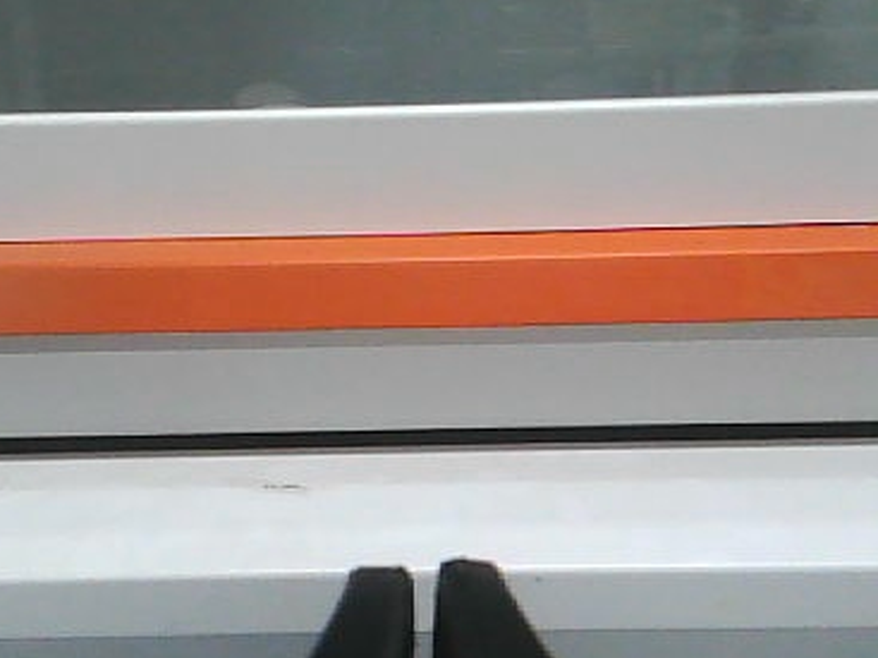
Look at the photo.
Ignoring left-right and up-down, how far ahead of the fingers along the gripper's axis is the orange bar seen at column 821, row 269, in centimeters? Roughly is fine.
About 22 centimeters along the axis.
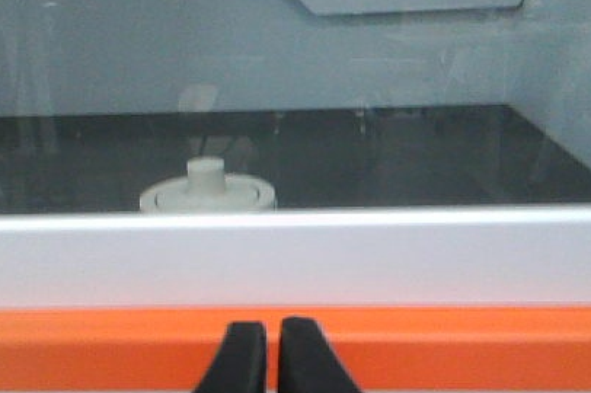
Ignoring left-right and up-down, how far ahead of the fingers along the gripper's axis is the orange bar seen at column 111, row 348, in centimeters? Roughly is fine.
About 13 centimeters along the axis.
